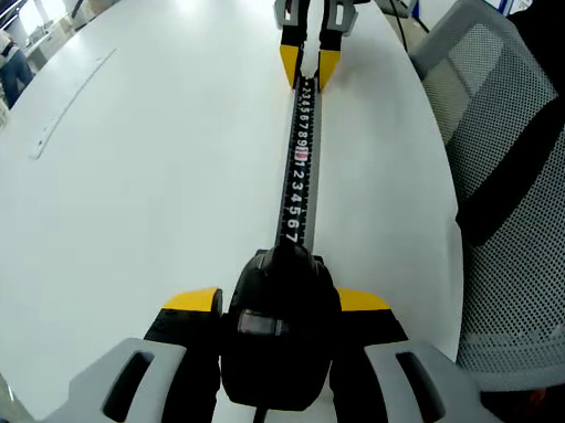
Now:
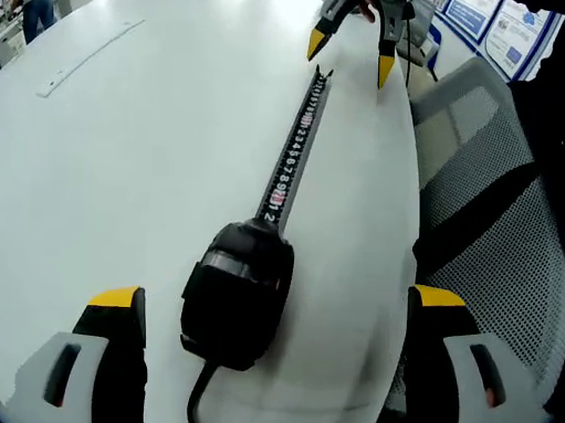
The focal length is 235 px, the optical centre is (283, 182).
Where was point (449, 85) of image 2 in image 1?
[444, 30]
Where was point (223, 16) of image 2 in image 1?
[193, 23]
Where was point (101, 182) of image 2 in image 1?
[114, 234]
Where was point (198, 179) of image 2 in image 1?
[210, 205]
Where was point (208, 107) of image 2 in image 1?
[201, 123]
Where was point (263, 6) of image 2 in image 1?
[231, 1]
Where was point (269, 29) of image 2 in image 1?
[243, 22]
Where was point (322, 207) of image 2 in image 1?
[349, 200]
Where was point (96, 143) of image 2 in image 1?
[99, 194]
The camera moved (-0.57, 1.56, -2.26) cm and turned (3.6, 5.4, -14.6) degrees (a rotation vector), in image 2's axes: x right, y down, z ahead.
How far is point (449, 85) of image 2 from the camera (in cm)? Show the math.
Match in image 1: (444, 30)
Lens distortion: too large to triangulate
Depth: about 28.0 cm
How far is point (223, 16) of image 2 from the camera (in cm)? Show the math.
Match in image 1: (193, 23)
Lens distortion: too large to triangulate
Depth: about 41.1 cm
